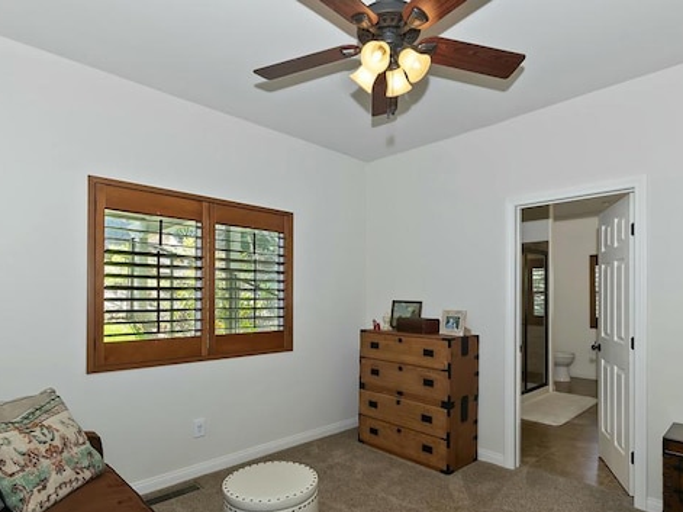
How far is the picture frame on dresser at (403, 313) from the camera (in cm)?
389.6
